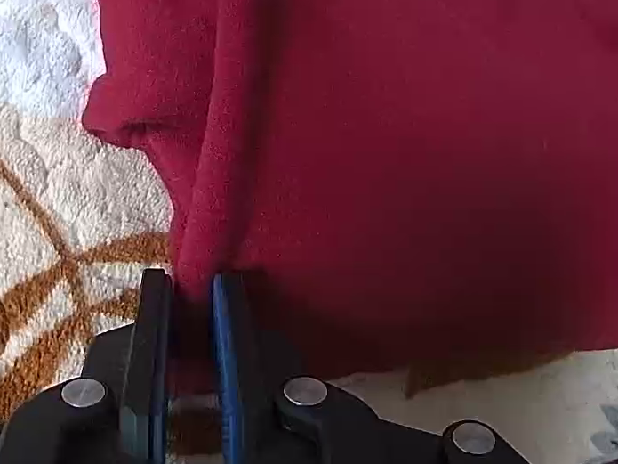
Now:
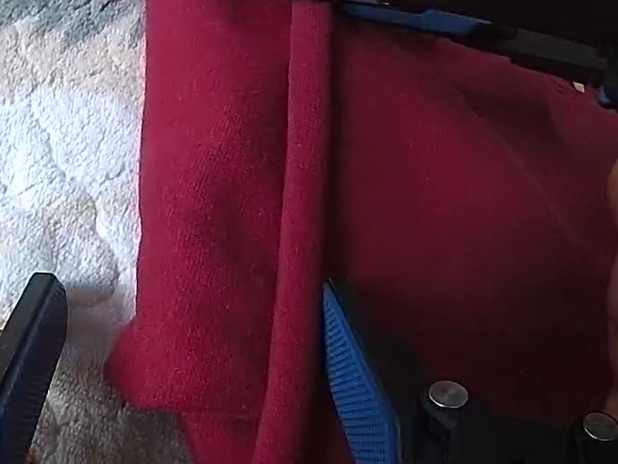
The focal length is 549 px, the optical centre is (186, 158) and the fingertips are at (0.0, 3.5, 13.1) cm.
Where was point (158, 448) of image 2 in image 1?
[133, 183]
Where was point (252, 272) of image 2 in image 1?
[193, 22]
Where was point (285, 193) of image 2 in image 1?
out of view
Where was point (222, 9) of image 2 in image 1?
out of view
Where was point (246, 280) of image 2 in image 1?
[189, 27]
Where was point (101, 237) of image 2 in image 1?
[63, 31]
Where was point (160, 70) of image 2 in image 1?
out of view
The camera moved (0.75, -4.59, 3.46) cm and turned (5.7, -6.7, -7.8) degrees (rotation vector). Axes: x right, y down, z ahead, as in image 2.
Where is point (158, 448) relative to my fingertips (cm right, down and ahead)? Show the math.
Same point in image 1: (133, 183)
Lens distortion: too large to triangulate
Depth by eye: about 11.2 cm
Right of the camera: about -0.6 cm
Down from the camera: about 6.6 cm
Offset = (right, down, depth) - fingertips = (-0.6, 6.6, 11.2) - (0.0, 3.5, 13.1) = (-0.6, 3.1, -1.9) cm
If I closed now, would that point be between the fingertips? no
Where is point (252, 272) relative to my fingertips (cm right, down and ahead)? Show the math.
Same point in image 1: (193, 22)
Lens distortion: small
Corrected for the turn = (193, 22) rotated by (-5.7, 6.7, 7.8) degrees = (271, 84)
Parallax in y = 84 - 272 = -188 px
Pixels from centre = 84 - 158 = -74 px
Depth = (focal length * move down - pixels from centre * move ahead) / parallax = (549 * (-4.59) - (-74) * 3.46) / (-188) = (-2519.91 - (-256.04)) / (-188) = -2263.87 / (-188) = 12.0 cm
Right of the camera = (x - centre x) * depth / focal length = (252 - 186) * 12.0 / 549 = 1.4 cm
Down from the camera = (y - centre y) * depth / focal length = (272 - 158) * 12.0 / 549 = 2.5 cm
Offset = (right, down, depth) - fingertips = (1.4, 2.5, 12.0) - (0.0, 3.5, 13.1) = (1.4, -1.0, -1.1) cm
If I closed now, would that point be between the fingertips? maybe
